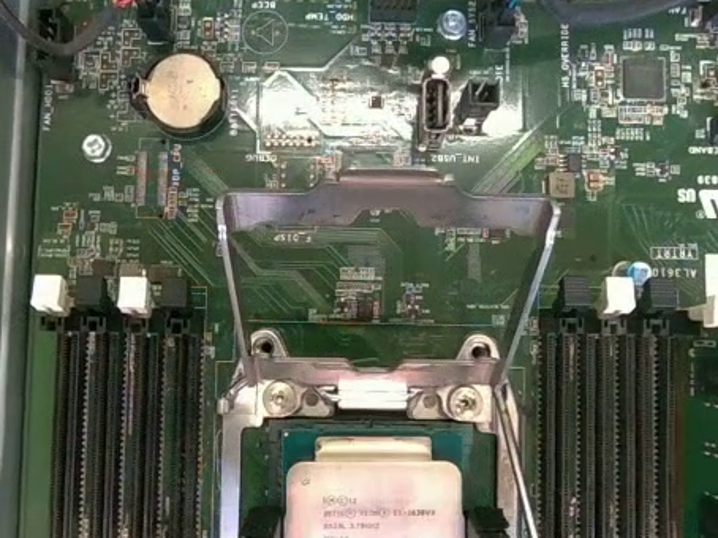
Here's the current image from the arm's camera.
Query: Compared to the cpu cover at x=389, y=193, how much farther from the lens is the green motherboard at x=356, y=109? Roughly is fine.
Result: Depth difference is 7 centimetres.
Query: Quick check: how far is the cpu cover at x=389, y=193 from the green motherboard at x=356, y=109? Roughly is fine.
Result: They're about 7 centimetres apart.
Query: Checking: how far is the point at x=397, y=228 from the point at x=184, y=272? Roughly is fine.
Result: 6 centimetres or so.
